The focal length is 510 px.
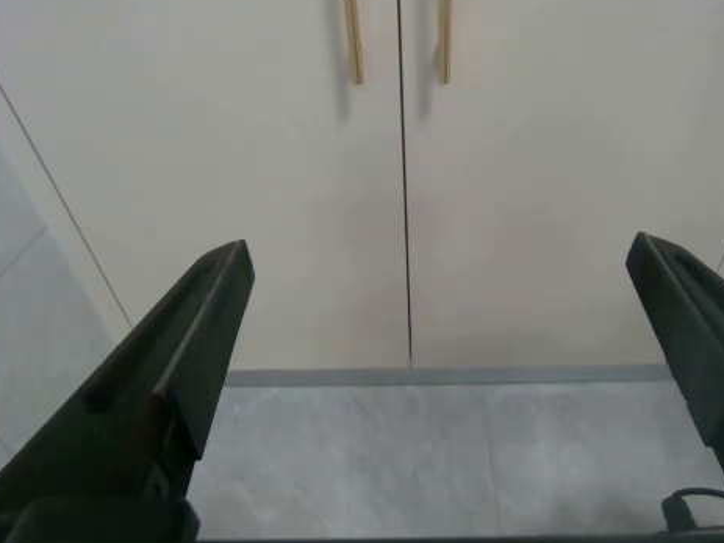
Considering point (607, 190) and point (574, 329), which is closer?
point (607, 190)

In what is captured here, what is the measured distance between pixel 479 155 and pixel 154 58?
343mm

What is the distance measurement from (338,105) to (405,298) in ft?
0.920

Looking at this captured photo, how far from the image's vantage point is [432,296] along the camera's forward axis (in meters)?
0.689

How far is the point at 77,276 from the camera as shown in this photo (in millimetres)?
697

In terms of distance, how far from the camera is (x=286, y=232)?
63.4 centimetres

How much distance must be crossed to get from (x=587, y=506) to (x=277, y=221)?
1.935 ft

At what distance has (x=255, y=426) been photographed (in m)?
0.857

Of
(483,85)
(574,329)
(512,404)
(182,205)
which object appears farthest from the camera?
(512,404)

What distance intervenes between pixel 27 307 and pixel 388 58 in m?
0.503

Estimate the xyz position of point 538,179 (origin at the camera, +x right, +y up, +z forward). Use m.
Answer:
(0.201, 0.105, 0.562)

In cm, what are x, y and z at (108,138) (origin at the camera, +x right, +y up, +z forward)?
(-27.3, 14.4, 56.9)

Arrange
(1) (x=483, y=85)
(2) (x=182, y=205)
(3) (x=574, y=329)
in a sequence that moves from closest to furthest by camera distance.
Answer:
(1) (x=483, y=85) → (2) (x=182, y=205) → (3) (x=574, y=329)

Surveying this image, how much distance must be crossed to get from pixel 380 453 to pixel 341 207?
1.367 ft

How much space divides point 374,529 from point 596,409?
0.415 m

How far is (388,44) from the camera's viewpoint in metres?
0.484

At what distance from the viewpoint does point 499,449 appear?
78.1 centimetres

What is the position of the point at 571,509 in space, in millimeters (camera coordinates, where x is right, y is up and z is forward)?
(302, -344, 697)

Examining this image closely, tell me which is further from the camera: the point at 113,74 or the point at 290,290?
the point at 290,290

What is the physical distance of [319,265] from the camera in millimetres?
666

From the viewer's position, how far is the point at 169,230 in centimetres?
64.2

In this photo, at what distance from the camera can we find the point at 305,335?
75.3 cm

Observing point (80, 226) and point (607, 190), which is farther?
point (80, 226)
